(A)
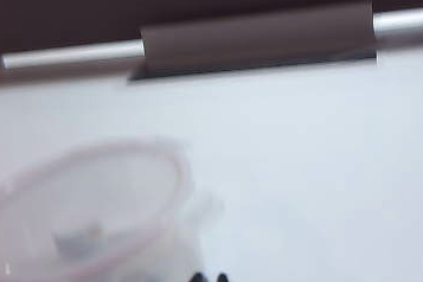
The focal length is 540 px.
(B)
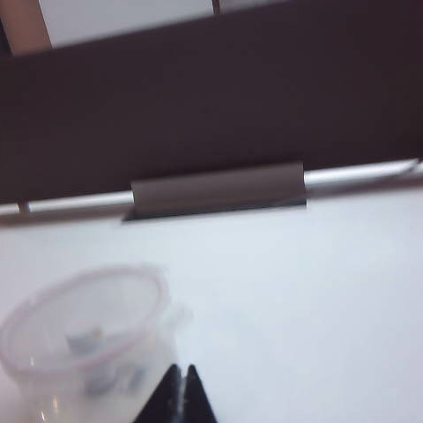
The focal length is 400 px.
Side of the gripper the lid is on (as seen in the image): left
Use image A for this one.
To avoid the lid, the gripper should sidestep right.
